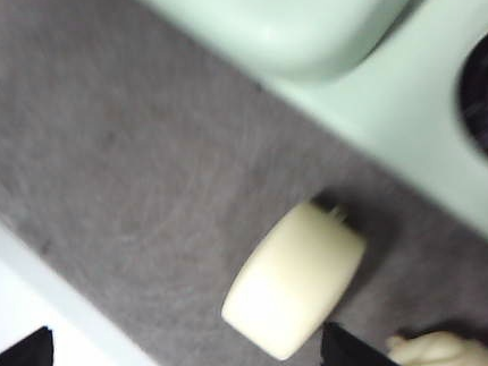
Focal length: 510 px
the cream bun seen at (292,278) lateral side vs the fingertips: Right.
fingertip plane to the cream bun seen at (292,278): 0.075 m.
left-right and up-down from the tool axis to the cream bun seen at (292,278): Right by 0.041 m, then down by 0.022 m.
